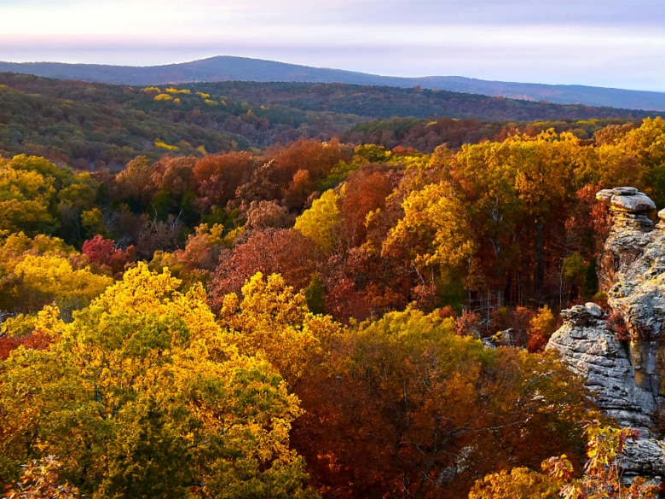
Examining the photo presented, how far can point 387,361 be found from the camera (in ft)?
79.0

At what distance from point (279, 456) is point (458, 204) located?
84.6 feet

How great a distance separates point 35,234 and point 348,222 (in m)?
35.7

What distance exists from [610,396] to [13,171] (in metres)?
68.2

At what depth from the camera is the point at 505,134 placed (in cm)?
7246

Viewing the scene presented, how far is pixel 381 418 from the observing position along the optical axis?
22.5 metres

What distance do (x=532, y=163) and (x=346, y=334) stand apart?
22.7 metres

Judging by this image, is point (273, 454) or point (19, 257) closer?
point (273, 454)

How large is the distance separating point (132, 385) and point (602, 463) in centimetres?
1128

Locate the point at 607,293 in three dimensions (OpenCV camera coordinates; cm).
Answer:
(1348, 218, 3750)

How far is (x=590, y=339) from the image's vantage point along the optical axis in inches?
1324

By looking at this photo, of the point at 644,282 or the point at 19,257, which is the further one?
the point at 19,257

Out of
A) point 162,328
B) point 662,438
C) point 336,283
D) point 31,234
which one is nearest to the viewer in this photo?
point 162,328

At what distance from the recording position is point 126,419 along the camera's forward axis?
17132mm

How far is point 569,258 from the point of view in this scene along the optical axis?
41642mm

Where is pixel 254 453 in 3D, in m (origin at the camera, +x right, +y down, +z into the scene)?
(-1.83, 4.83, 18.89)

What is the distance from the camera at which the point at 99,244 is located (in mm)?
65542

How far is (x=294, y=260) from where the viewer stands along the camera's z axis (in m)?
43.8

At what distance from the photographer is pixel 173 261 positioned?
55.4 metres

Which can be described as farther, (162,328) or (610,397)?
(610,397)

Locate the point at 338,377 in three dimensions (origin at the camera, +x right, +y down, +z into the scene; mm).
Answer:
(219, 3858, 23767)

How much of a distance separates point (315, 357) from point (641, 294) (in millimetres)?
16229

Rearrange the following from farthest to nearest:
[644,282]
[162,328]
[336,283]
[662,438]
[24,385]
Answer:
[336,283]
[644,282]
[662,438]
[162,328]
[24,385]
